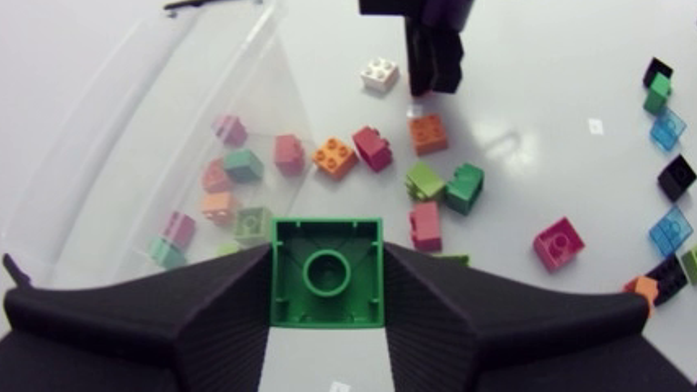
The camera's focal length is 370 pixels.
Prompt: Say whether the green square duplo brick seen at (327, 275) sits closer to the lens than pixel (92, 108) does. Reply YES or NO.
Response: YES

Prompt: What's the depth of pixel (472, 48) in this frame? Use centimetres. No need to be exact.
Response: Around 40cm

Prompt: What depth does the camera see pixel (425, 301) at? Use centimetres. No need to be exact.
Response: Around 7cm

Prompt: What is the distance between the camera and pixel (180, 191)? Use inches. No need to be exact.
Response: Around 8in

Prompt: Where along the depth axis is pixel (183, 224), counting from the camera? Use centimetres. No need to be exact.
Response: Around 22cm

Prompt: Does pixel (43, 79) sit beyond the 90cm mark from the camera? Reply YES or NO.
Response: NO

